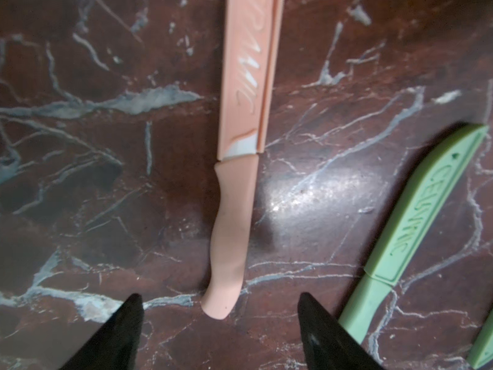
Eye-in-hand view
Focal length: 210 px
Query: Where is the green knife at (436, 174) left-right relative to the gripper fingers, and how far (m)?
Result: 0.104 meters to the right.
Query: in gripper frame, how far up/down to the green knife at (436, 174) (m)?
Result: The gripper should go 0.047 meters up.
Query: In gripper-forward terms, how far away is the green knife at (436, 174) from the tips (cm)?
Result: 2.8 centimeters ahead.
